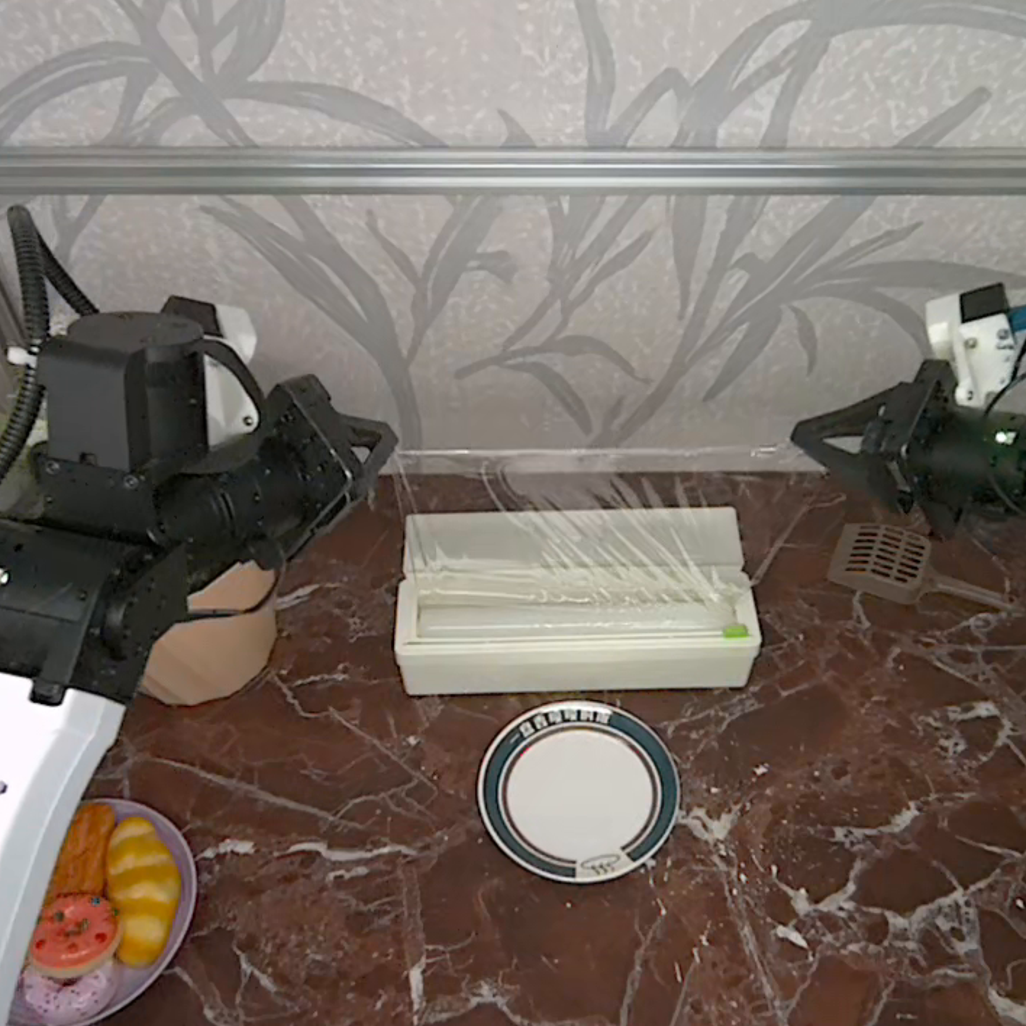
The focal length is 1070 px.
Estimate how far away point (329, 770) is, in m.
0.999
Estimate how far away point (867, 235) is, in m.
1.046
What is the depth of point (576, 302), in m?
1.098
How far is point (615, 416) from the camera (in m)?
1.213
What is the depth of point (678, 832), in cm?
95.2
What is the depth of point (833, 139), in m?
0.968
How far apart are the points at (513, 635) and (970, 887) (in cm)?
45.8
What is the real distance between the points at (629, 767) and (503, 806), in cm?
12.3
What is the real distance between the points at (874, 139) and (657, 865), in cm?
68.1
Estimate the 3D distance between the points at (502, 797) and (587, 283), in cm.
51.9
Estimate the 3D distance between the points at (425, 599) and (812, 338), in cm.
49.8
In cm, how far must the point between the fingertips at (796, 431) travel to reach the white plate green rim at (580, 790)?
43.1
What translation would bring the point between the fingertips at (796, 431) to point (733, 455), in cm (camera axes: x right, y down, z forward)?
-4.2, 1.7, -1.2
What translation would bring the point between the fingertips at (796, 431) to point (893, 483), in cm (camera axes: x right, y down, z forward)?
3.7, 4.0, -7.7
